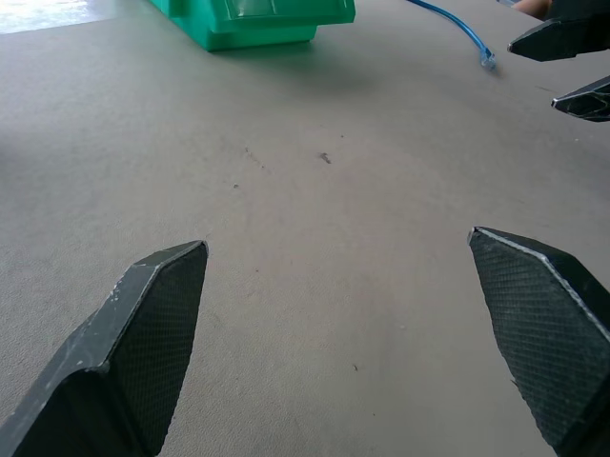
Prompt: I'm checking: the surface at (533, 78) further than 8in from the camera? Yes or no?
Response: yes

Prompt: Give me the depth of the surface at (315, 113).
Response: 22.4cm

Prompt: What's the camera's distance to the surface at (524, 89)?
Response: 33.7cm

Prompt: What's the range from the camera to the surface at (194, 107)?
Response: 20.1cm

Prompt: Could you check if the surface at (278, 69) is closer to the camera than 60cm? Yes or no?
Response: yes

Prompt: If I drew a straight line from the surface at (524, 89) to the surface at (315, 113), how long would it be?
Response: 23.1cm

